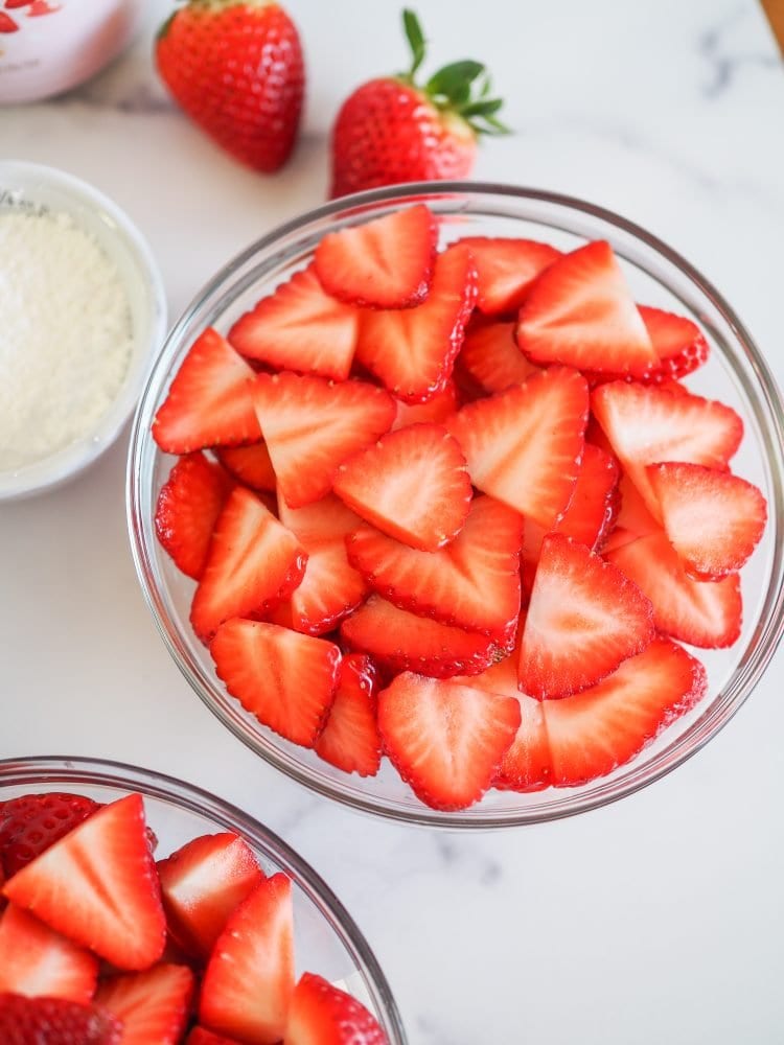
The estimated width of the strawberry slice @ (451, 570) is 29 mm.
The depth of the whole strawberry @ (413, 123) is 424 mm.
Measured in 3D, the distance from the strawberry slice @ (451, 570) to the whole strawberry @ (413, 123) is 115 mm.
